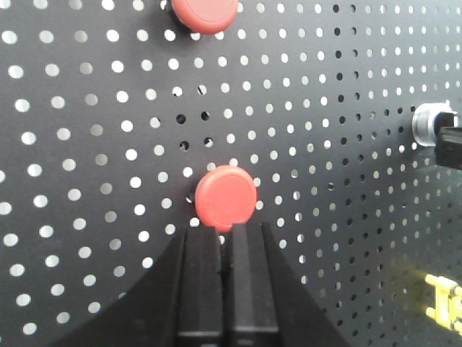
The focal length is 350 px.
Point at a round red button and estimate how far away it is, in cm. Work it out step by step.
Position in the image: (225, 196)
Endpoints: (196, 211), (254, 183)
Apparent size = √((254 - 196)² + (211 - 183)²) = 64 px
Real size ≈ 3.8 cm
Depth = focal length · real size / apparent size = 350 · 3.8 / 64 = 20.8 cm
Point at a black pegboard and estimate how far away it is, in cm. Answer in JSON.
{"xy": [94, 131], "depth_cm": 19.0}
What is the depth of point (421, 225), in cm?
32.2
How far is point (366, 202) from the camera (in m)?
0.289
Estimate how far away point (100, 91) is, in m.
0.190
